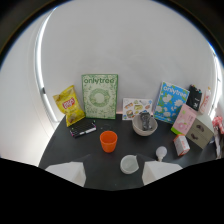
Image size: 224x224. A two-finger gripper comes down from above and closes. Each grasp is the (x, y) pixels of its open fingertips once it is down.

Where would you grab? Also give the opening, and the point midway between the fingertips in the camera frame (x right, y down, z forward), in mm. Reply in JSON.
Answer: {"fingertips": [[100, 147], [118, 144]], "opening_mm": 82, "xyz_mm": [-11, 143, 357]}

